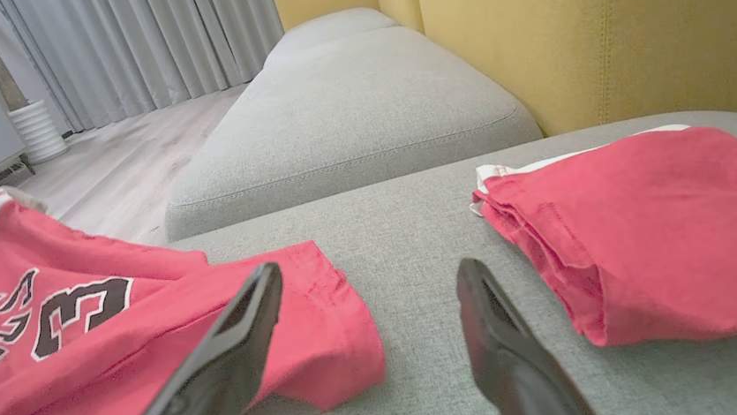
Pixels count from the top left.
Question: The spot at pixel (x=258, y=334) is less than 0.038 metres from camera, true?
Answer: no

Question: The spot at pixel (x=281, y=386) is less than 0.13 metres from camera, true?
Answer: no

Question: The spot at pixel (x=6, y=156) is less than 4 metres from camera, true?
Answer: yes

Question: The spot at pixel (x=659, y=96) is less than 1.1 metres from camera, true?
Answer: yes

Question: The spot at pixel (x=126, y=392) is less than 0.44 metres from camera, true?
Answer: yes

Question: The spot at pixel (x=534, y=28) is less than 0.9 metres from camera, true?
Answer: yes

